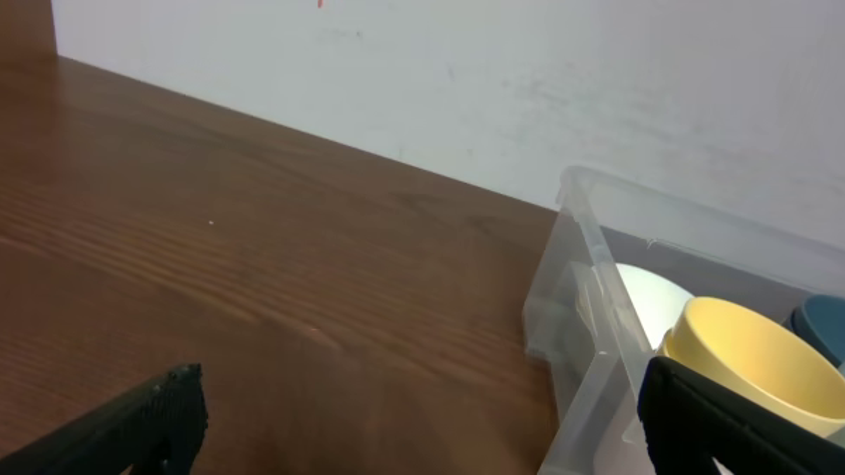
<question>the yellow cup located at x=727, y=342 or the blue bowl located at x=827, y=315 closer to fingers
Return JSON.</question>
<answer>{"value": "yellow cup"}</answer>
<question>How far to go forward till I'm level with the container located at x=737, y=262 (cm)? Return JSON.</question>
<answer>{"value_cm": 26.8}</answer>
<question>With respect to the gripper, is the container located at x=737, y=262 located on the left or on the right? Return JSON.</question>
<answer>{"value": "right"}</answer>
